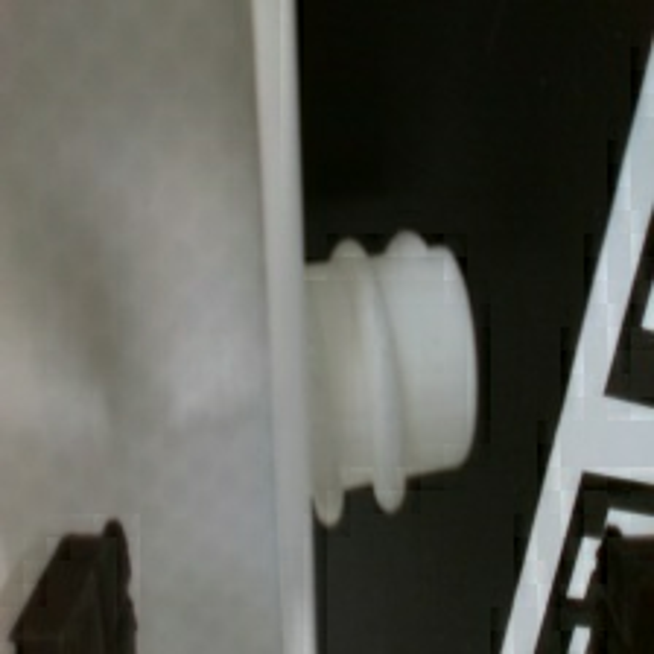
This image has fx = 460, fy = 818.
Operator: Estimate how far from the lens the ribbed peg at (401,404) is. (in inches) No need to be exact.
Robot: 3 in
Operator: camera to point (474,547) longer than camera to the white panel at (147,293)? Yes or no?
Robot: yes
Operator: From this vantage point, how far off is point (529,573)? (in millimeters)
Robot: 132 mm
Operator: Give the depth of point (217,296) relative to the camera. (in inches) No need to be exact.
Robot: 4 in
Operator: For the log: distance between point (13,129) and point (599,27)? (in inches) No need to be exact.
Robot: 5 in
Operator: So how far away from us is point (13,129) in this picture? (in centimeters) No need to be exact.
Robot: 8 cm
